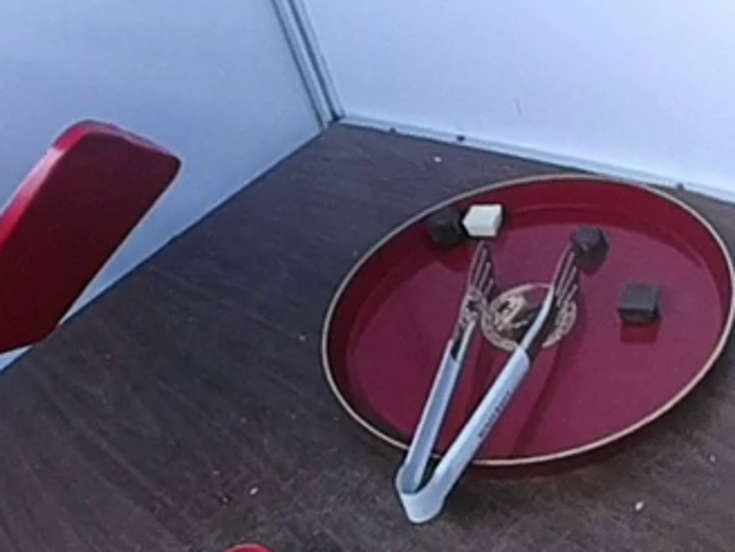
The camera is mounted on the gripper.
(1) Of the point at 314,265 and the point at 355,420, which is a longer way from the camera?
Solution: The point at 314,265.
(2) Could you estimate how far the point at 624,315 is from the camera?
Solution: About 50.7 cm.
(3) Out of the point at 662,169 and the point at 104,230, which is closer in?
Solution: The point at 104,230.
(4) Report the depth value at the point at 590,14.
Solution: About 60.8 cm.
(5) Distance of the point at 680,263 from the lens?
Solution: About 54.4 cm.
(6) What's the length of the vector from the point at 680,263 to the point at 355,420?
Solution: About 26.9 cm.
